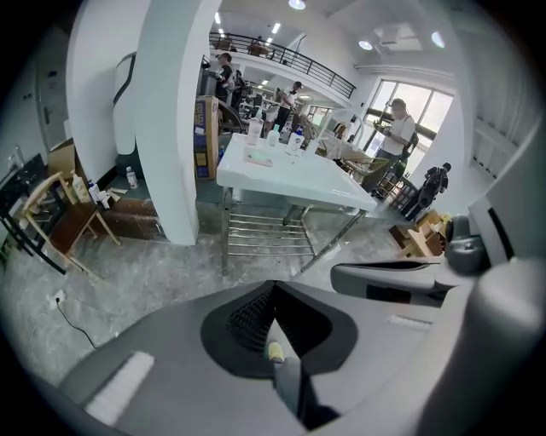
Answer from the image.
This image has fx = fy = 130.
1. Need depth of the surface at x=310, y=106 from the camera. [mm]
4549 millimeters
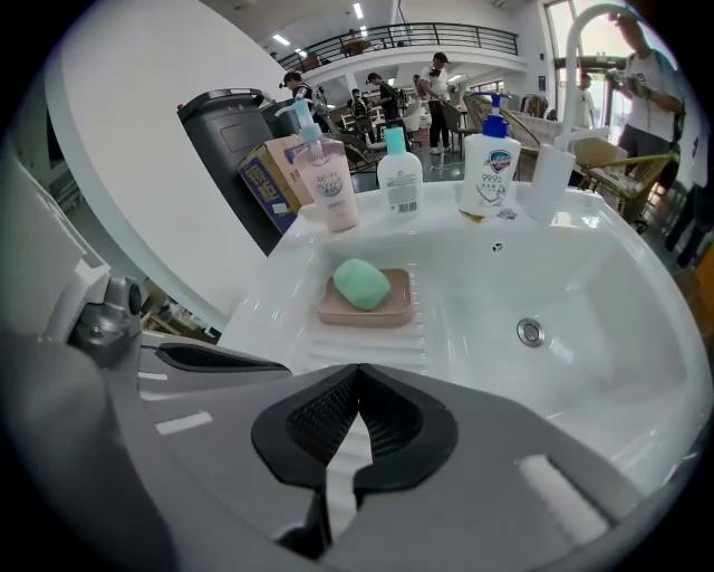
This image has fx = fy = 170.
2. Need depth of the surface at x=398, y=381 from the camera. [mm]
74 millimeters
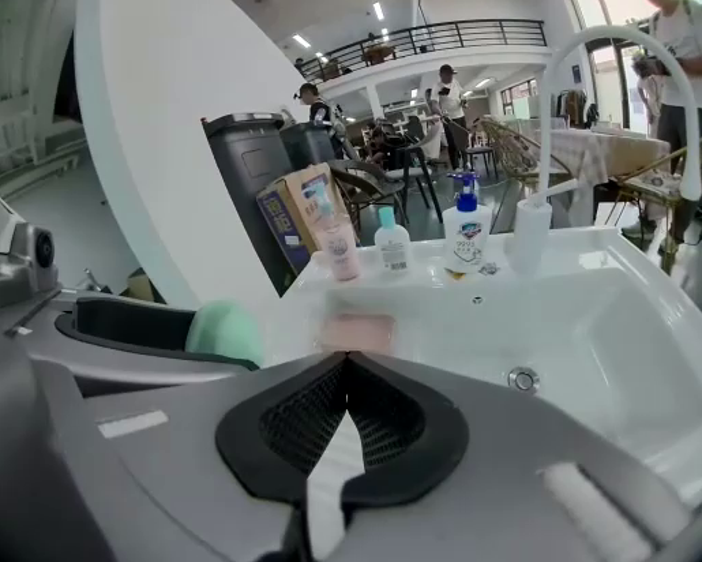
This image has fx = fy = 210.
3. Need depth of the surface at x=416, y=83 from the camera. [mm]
3716 millimeters
